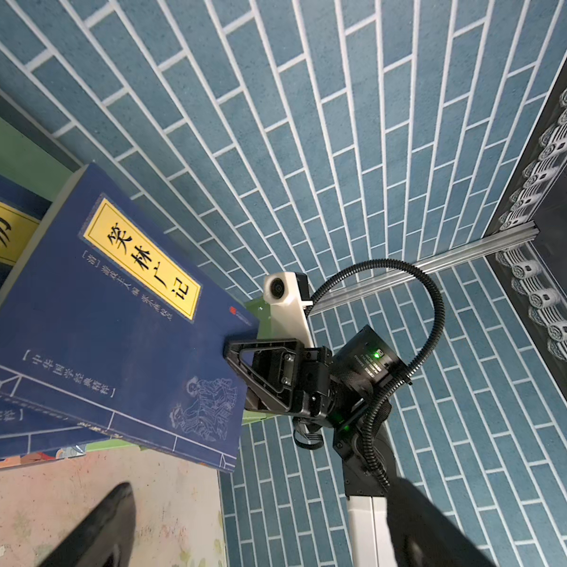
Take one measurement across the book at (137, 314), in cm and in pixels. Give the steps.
Actual size: about 12.3 cm
Opposite edges: (90, 427), (170, 239)
Size in pixels = sqrt((170 - 90)^2 + (427 - 239)^2) = 204 px
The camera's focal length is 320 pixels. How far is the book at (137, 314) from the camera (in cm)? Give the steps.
Depth = focal length * actual size / size in pixels = 320 * 12.3 / 204 = 19.3 cm
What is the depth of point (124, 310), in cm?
19.4
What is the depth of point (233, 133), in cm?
44.5
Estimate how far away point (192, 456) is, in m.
0.222
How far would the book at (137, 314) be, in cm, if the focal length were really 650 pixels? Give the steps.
Depth = focal length * actual size / size in pixels = 650 * 12.3 / 204 = 39.2 cm
